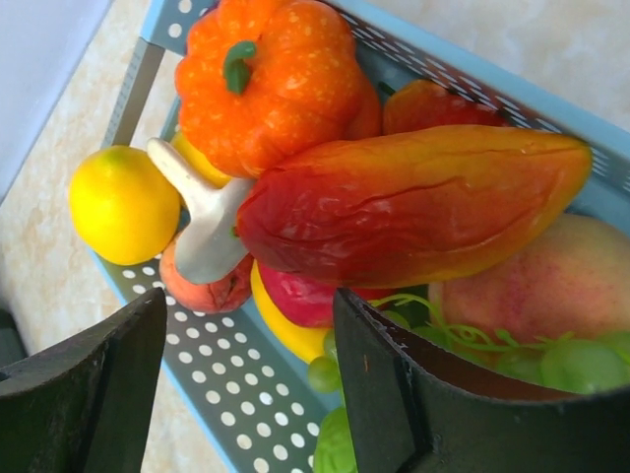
I want to know how far the smooth lemon at 123,194 is from the camera. Measure in inches. Roughly is fine. Answer in JSON.
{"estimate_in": 9}
